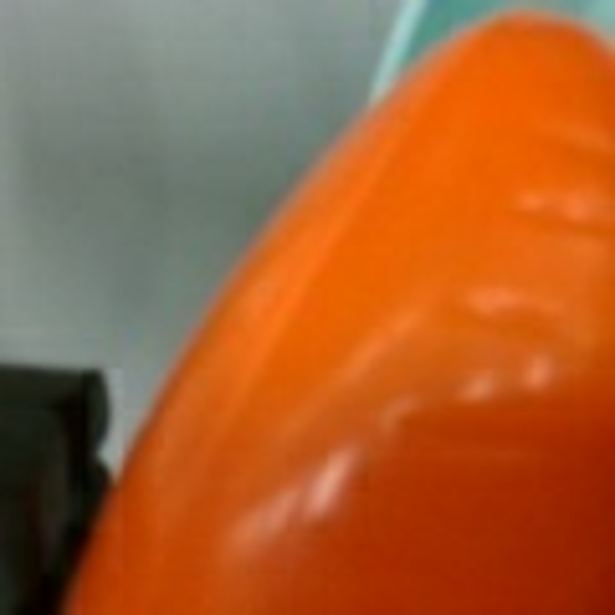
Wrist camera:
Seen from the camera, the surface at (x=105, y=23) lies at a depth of 0.138 m.
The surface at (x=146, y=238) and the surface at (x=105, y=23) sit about 0.038 m from each other.
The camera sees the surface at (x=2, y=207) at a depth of 0.148 m.
